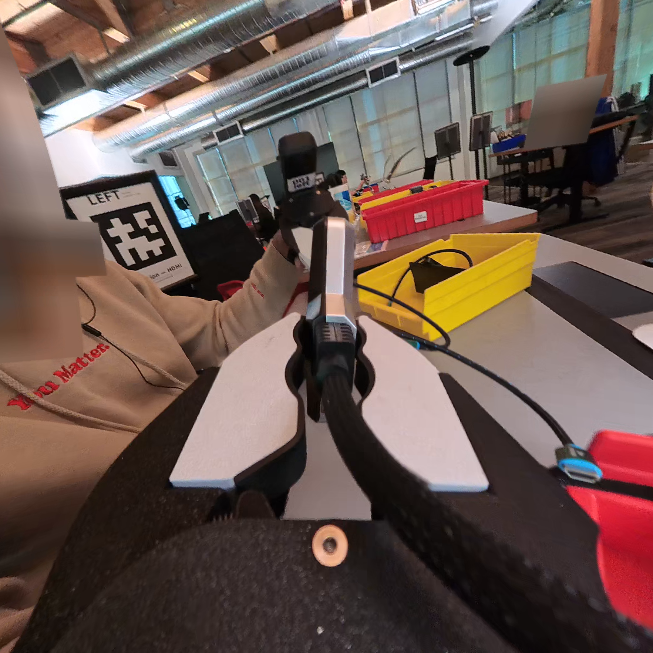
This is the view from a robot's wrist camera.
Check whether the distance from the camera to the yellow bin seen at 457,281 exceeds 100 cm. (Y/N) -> N
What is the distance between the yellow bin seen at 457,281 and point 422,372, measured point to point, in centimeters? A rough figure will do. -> Around 45 cm, point to point.
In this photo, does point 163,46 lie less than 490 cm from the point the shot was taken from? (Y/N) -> Y
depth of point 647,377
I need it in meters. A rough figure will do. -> The camera is 0.33 m from point 647,377.
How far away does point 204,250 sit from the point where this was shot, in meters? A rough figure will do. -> About 1.31 m from the camera.
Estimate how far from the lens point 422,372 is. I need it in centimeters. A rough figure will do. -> Close to 9 cm.
